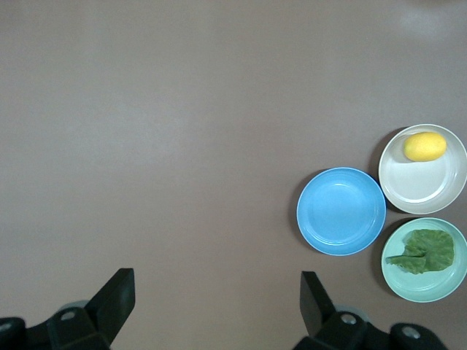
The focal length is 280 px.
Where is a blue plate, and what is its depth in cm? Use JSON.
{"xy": [341, 211], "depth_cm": 63.2}
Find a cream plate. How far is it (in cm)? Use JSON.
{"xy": [420, 187], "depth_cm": 62.5}
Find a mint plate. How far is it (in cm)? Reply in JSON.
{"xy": [416, 292], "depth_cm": 62.6}
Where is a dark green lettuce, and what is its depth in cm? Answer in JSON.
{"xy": [423, 251], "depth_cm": 61.5}
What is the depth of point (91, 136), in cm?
62.4
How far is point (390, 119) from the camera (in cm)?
62.2
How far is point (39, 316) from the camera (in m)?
0.66
